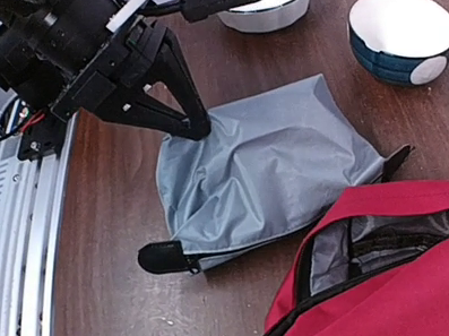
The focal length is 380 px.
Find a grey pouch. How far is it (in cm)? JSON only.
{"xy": [267, 169], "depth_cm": 27.7}
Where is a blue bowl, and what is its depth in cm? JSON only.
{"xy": [404, 32], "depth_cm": 35.4}
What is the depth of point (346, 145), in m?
0.279
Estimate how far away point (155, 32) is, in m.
0.221
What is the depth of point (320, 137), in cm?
27.5
